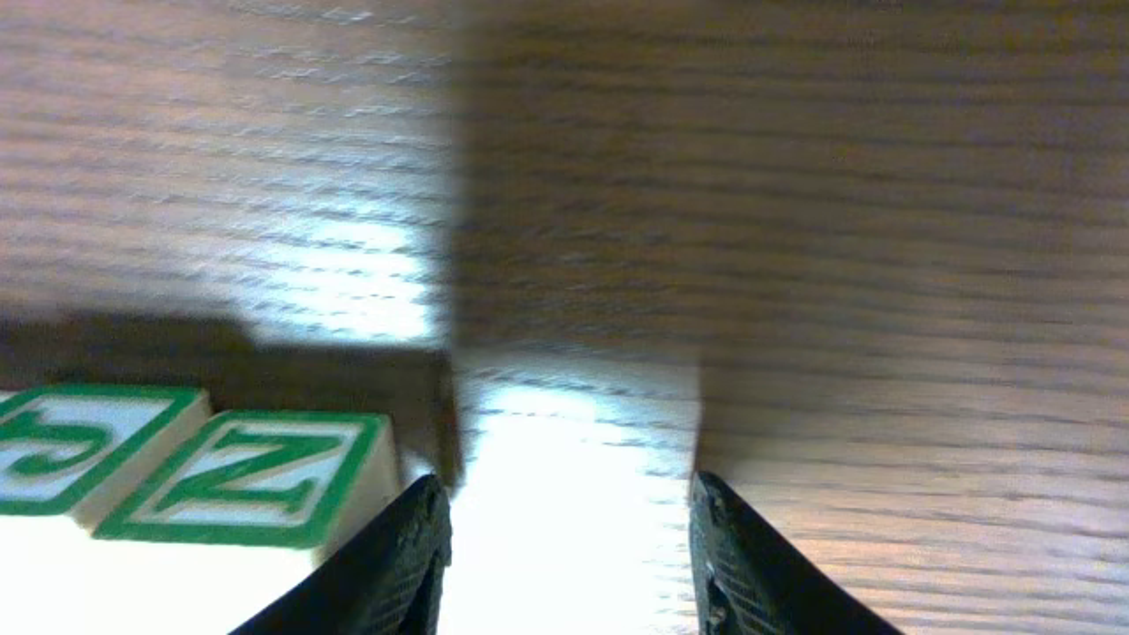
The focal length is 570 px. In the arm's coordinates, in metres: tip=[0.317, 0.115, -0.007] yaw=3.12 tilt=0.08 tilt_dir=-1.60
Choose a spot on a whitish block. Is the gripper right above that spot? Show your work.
Whitish block: pixel (276, 484)
Where the gripper would land: (558, 502)
Error right in the picture ≈ -0.038 m
Error up in the picture ≈ 0.017 m
Picture right, in the arm's axes = (cos(yaw), sin(yaw)) = (cos(3.12), sin(3.12)) = (-1.000, 0.022)
Picture up, in the arm's axes = (-sin(yaw), cos(yaw)) = (-0.022, -1.000)
Move = error right × picture right + error up × picture up = -0.038 × (-1.000, 0.022) + 0.017 × (-0.022, -1.000) = (0.038, -0.018) m
Target = tip + move = (0.317, 0.115) + (0.038, -0.018) = (0.355, 0.097) m
Length of the move = √(0.038² + (-0.018)²) = 0.042 m
Lined up (within 0.02 m)? 0.042 ≥ 0.02, so no
